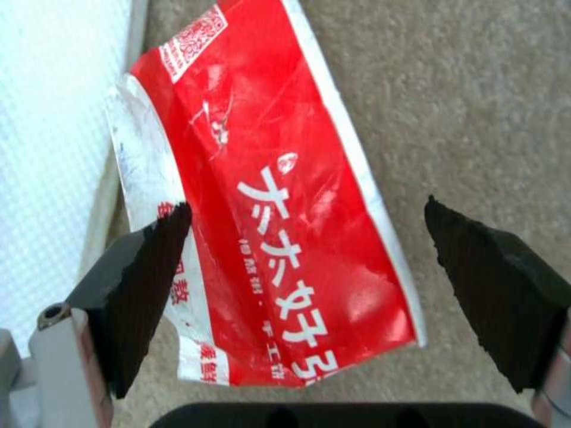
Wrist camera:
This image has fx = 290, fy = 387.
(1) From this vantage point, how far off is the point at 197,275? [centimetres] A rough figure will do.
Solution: 12
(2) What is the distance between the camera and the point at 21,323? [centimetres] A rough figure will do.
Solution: 13
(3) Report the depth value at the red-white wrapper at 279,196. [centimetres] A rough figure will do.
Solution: 12
